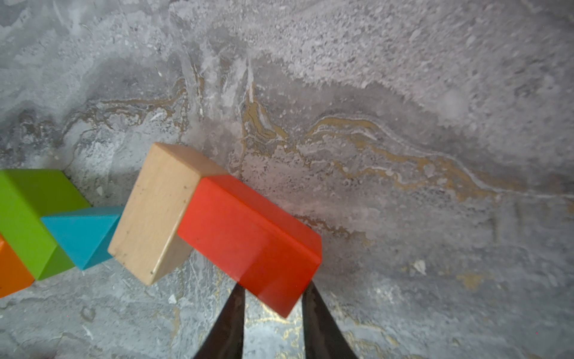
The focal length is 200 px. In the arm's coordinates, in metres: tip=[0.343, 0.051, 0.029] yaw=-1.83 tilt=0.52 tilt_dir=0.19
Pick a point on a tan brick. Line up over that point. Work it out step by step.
Tan brick: pixel (161, 211)
Where the gripper would land: (276, 291)
Offset right in the image: about -0.051 m
Offset up in the image: about 0.036 m
Image right, in the arm's axes = (cos(yaw), sin(yaw)) = (cos(-1.83), sin(-1.83)) = (-0.256, -0.967)
Image up, in the arm's axes = (-sin(yaw), cos(yaw)) = (0.967, -0.256)
Move = offset right * image right + offset up * image up = -0.051 * (-0.256, -0.967) + 0.036 * (0.967, -0.256) = (0.048, 0.040) m
New position = tip + move = (0.343, 0.051) + (0.048, 0.040) = (0.391, 0.091) m
Distance to move = sqrt(0.048^2 + 0.040^2) = 0.062 m
Lined up before moving (within 0.02 m)? 0.062 >= 0.02, so no
